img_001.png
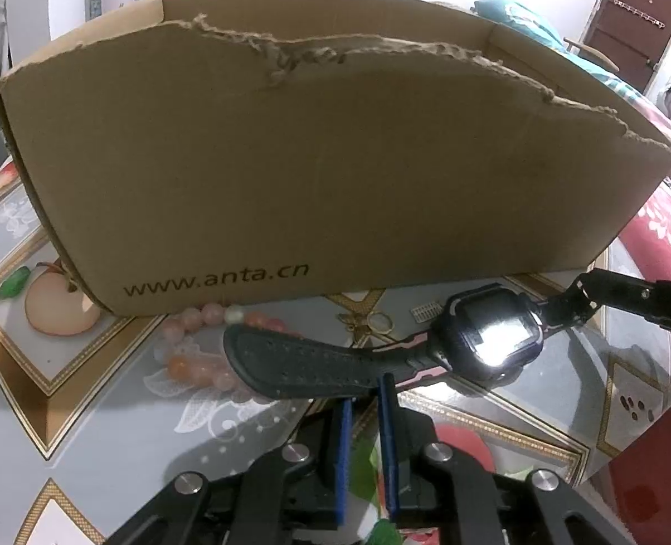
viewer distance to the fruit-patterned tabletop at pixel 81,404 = 10.5 cm
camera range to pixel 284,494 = 6.3 cm
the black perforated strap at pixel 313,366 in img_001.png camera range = 10.5 cm
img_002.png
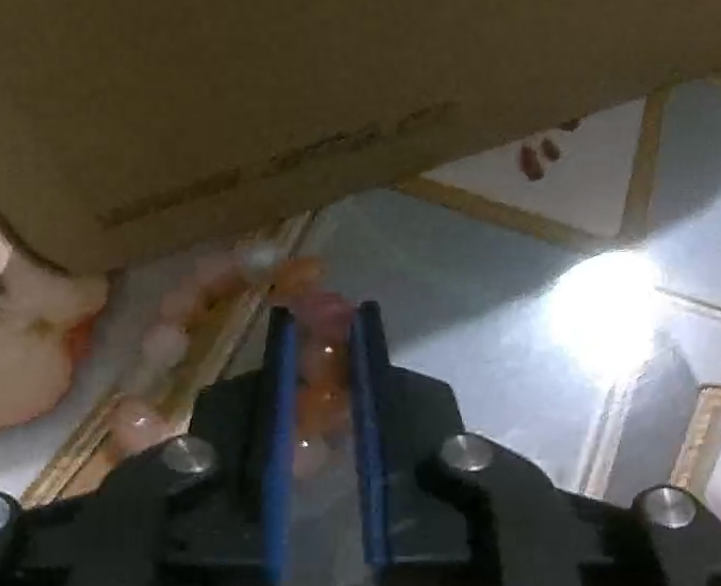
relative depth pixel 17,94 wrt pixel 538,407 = -4.1 cm
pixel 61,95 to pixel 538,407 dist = 10.2 cm
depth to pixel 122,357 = 12.9 cm
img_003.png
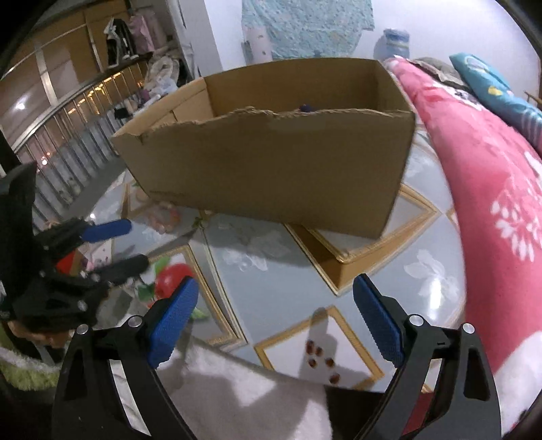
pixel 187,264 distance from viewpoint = 18.4 cm
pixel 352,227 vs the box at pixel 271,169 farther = pixel 352,227
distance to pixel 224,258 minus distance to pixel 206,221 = -3.4 cm
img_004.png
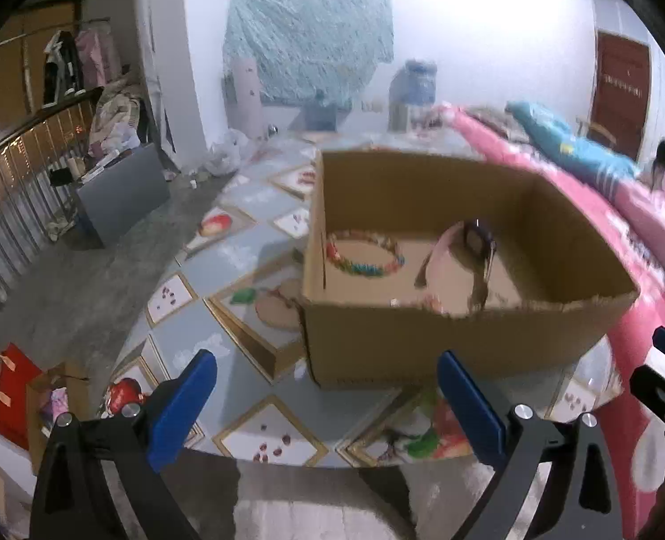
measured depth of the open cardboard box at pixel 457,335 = 14.6 cm
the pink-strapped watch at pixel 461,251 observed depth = 32.7 cm
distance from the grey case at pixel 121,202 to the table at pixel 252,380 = 149.0 cm
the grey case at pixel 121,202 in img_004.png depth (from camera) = 113.0 cm
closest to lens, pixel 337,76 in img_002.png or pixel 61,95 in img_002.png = pixel 61,95 in img_002.png
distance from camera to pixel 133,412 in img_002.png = 12.2 cm
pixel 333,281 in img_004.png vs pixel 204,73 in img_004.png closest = pixel 333,281 in img_004.png
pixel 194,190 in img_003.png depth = 19.7 cm
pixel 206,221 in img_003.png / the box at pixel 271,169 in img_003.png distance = 10.9 cm
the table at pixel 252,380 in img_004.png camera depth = 21.0 cm
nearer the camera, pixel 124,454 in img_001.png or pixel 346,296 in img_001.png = pixel 124,454 in img_001.png
